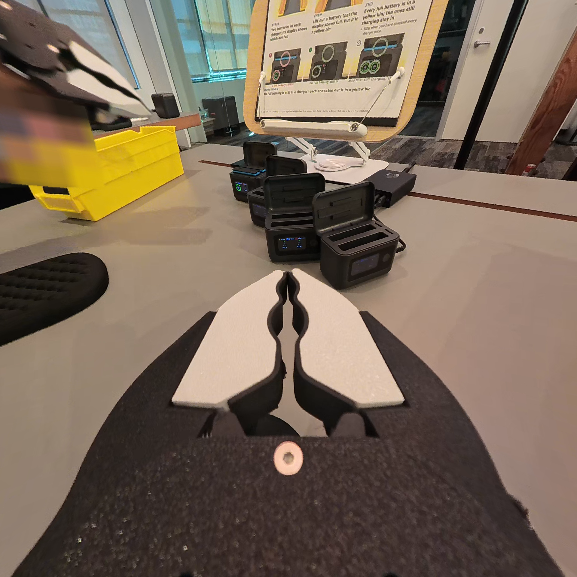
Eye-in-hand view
Q1. Find the distance between point (101, 12) and the camera. Roughly is fine.
A1. 2.93 m

Q2. I want the one farther from the camera, point (117, 237) or the stacked yellow bins at pixel (131, 168).
A2. The stacked yellow bins at pixel (131, 168)

Q3. What's the z-distance of the instruction sheet at pixel (337, 62) from the camera? Roughly is fine.
A3. 0.40 m

